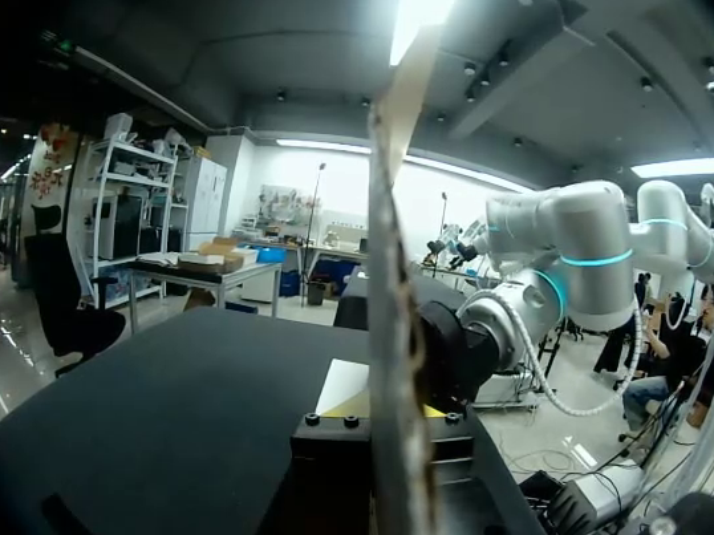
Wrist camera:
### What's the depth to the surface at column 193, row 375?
The surface at column 193, row 375 has a depth from the camera of 0.39 metres.

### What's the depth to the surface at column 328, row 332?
The surface at column 328, row 332 has a depth from the camera of 0.71 metres.

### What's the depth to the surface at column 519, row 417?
The surface at column 519, row 417 has a depth from the camera of 1.47 metres.

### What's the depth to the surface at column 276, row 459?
The surface at column 276, row 459 has a depth from the camera of 0.26 metres.

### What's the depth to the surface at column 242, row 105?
The surface at column 242, row 105 has a depth from the camera of 4.11 metres.

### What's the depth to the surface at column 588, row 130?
The surface at column 588, row 130 has a depth from the camera of 2.65 metres.

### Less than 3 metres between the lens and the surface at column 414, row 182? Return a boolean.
False

